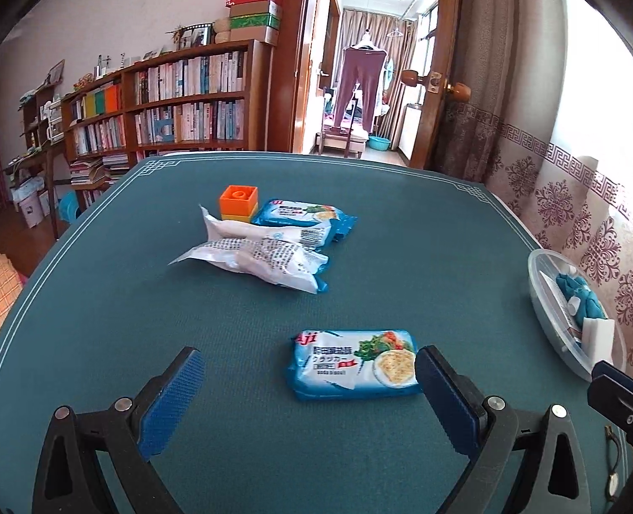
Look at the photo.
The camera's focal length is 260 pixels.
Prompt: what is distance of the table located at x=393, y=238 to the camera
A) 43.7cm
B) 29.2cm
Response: B) 29.2cm

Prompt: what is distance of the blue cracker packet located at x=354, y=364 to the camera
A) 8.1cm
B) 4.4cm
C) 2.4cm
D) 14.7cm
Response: D) 14.7cm

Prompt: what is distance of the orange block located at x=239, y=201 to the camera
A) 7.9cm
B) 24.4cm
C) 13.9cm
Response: B) 24.4cm

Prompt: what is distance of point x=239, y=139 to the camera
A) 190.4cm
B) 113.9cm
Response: B) 113.9cm

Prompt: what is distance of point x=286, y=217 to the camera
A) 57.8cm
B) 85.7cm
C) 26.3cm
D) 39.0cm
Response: C) 26.3cm

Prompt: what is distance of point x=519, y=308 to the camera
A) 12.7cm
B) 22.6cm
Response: B) 22.6cm

